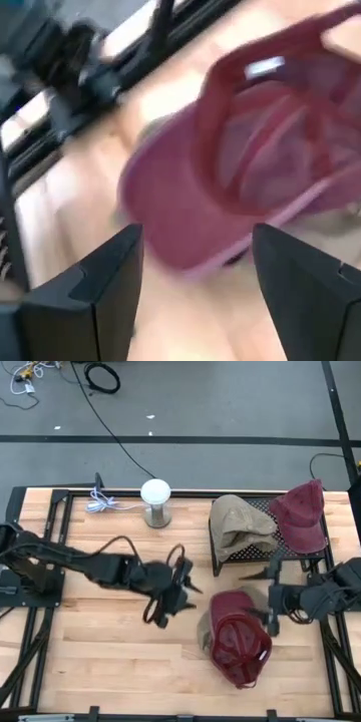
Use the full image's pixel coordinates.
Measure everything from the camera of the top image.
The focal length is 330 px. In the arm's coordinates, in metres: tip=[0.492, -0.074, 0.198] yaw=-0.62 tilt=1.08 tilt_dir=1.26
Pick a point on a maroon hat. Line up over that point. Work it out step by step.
Maroon hat: at (288, 140)
Spot straight below the gripper: (311, 342)
Gap right in the picture ≈ 0.029 m, after correcting for the viewing angle (in raw pixels, the point is left of the landing spot)
Gap up in the picture ≈ 0.147 m
Picture right, in the arm's axes = (cos(yaw), sin(yaw)) = (cos(-0.62), sin(-0.62)) = (0.814, -0.581)
Picture up, in the arm's axes = (-sin(yaw), cos(yaw)) = (0.581, 0.814)
Move = gap right · picture right + gap up · picture up = 0.029 · (0.814, -0.581) + 0.147 · (0.581, 0.814) = (0.109, 0.103) m
Target = tip + move = (0.492, -0.074) + (0.109, 0.103) = (0.601, 0.029) m
Distance to move = √(0.109² + 0.103²) = 0.150 m
Lined up before moving (within 0.02 m)? 0.150 ≥ 0.02, so no
